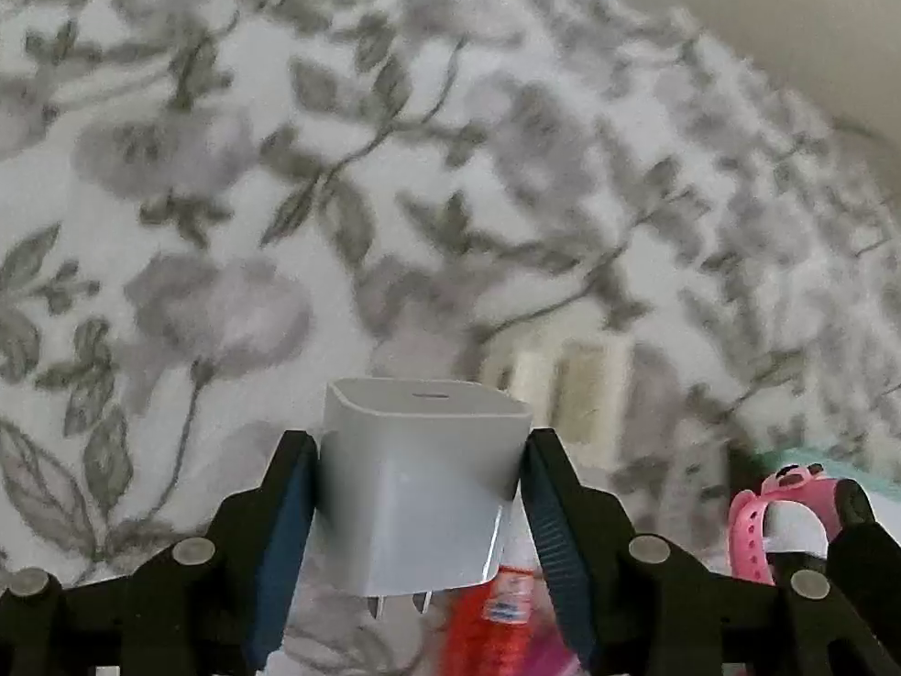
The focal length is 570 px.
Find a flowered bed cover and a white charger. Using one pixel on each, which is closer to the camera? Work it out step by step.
Flowered bed cover: at (97, 136), depth ≈ 20.2 cm
White charger: at (418, 459), depth ≈ 10.8 cm
Comparison: 10.8 < 20.2
Closer to the camera: white charger
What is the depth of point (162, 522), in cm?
16.6
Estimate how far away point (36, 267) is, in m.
0.179
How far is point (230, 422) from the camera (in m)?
0.183
